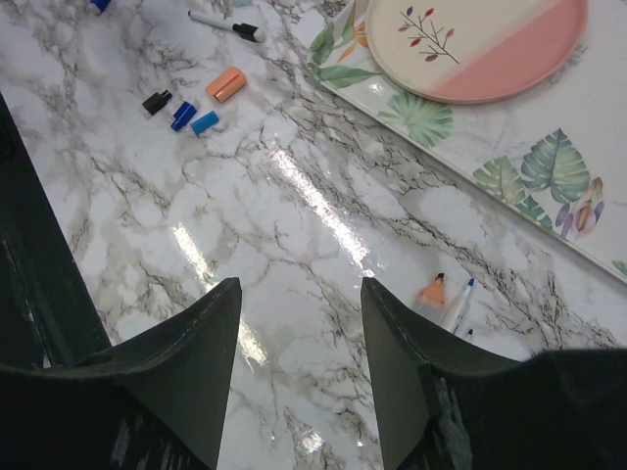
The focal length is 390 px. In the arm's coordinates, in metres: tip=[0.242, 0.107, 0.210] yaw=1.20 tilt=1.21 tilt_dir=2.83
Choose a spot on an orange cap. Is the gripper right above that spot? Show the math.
Orange cap: at (231, 80)
Spot straight below the gripper: (345, 332)
Error right in the picture ~ -0.112 m
Error up in the picture ~ 0.266 m
Picture right, in the arm's axes = (cos(yaw), sin(yaw)) = (cos(1.20), sin(1.20)) = (0.362, 0.932)
Picture up, in the arm's axes = (-sin(yaw), cos(yaw)) = (-0.932, 0.362)
Move = error right * picture right + error up * picture up = -0.112 * (0.362, 0.932) + 0.266 * (-0.932, 0.362) = (-0.288, -0.008) m
Goal = tip + move = (0.242, 0.107) + (-0.288, -0.008) = (-0.046, 0.099) m
Distance to move = sqrt((-0.288)**2 + (-0.008)**2) = 0.288 m
Lined up (within 0.02 m)? 0.288 >= 0.02, so no
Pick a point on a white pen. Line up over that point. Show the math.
White pen: at (251, 33)
Spot straight below the gripper: (345, 332)
Error right in the picture ~ -0.095 m
Error up in the picture ~ 0.333 m
Picture right, in the arm's axes = (cos(yaw), sin(yaw)) = (cos(1.20), sin(1.20)) = (0.362, 0.932)
Picture up, in the arm's axes = (-sin(yaw), cos(yaw)) = (-0.932, 0.362)
Move = error right * picture right + error up * picture up = -0.095 * (0.362, 0.932) + 0.333 * (-0.932, 0.362) = (-0.345, 0.032) m
Goal = tip + move = (0.242, 0.107) + (-0.345, 0.032) = (-0.103, 0.139) m
Distance to move = sqrt((-0.345)**2 + 0.032**2) = 0.346 m
Lined up already (within 0.02 m)? 0.346 >= 0.02, so no
